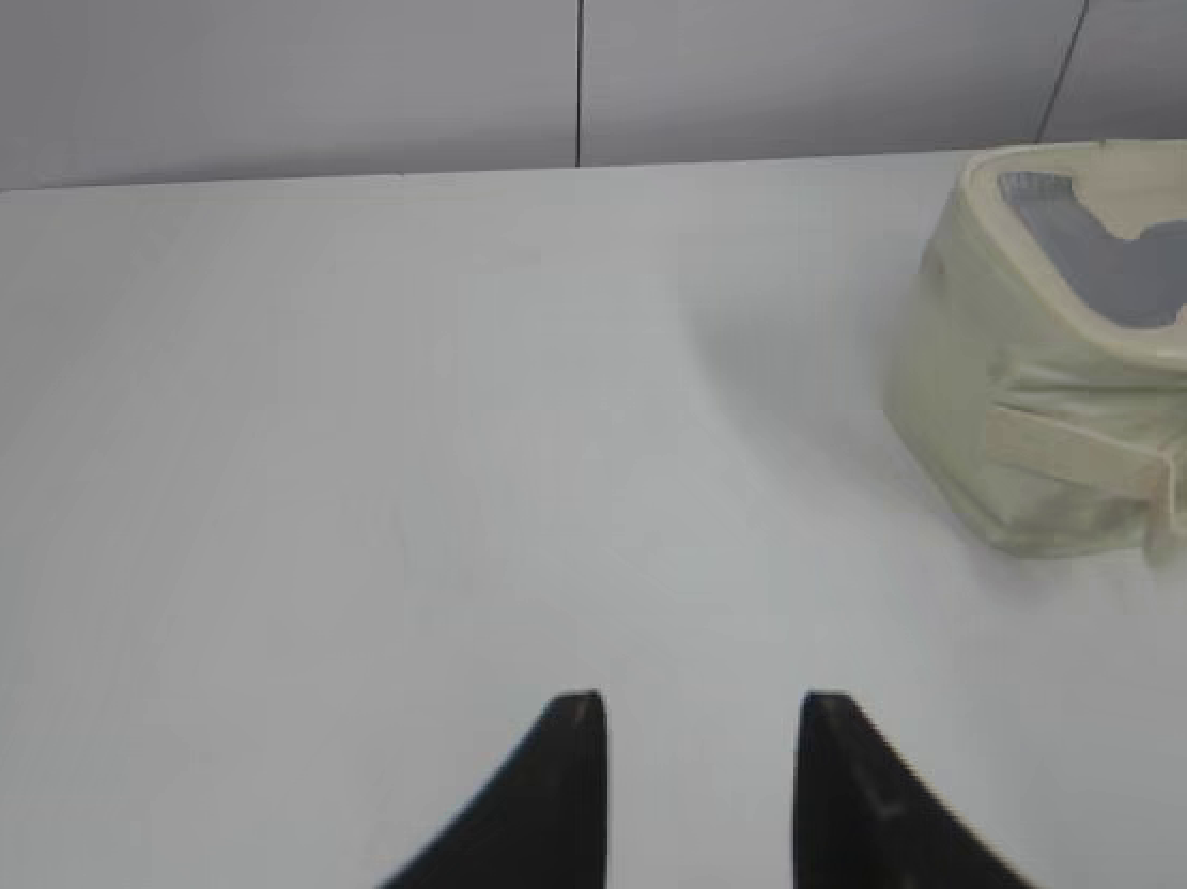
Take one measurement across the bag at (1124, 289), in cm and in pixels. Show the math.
Actual size ≈ 18.4 cm
Opposite edges: (1124, 142), (1124, 548)
Size in pixels = 548 - 142 = 406 px
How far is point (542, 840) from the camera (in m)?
0.085
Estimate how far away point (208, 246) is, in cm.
59.9
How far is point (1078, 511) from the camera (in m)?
0.474
